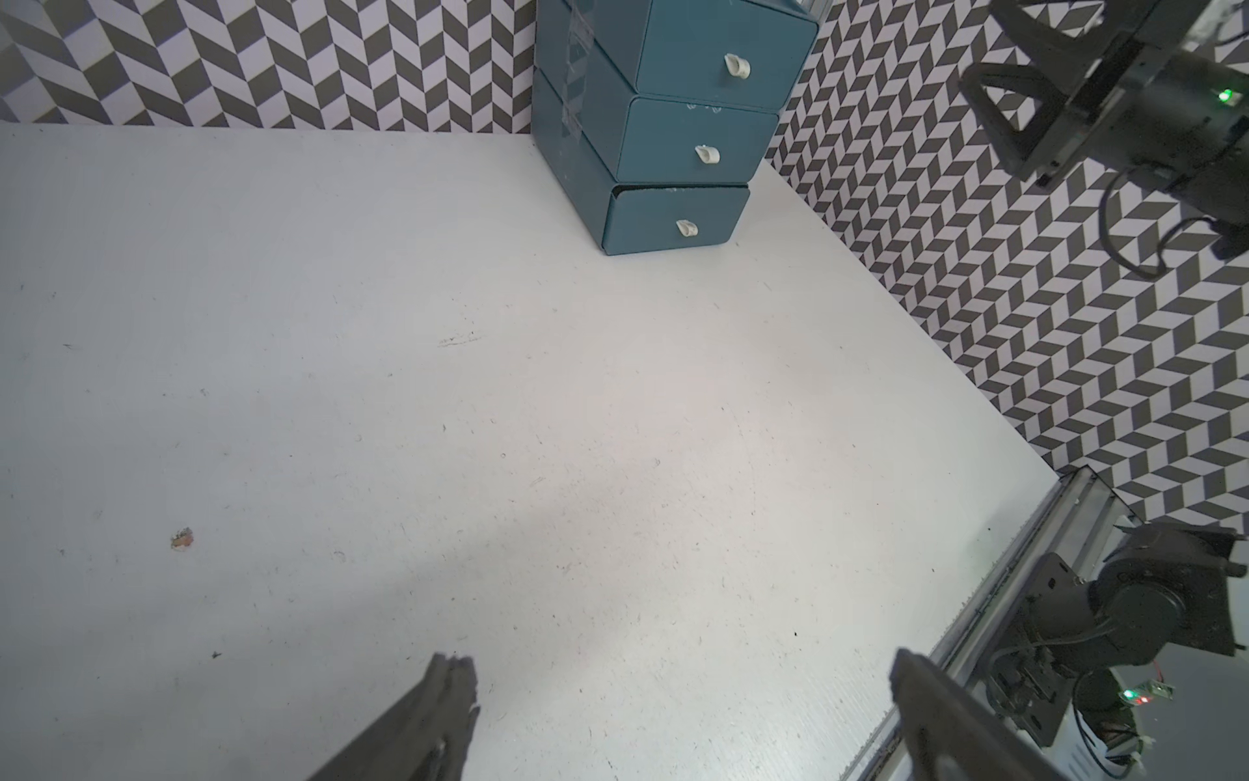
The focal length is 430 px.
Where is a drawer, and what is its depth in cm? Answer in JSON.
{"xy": [635, 218], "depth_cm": 48.2}
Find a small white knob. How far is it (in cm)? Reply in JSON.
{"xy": [739, 69], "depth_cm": 40.1}
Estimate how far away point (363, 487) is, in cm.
29.8
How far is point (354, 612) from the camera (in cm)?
26.1
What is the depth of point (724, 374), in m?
0.468
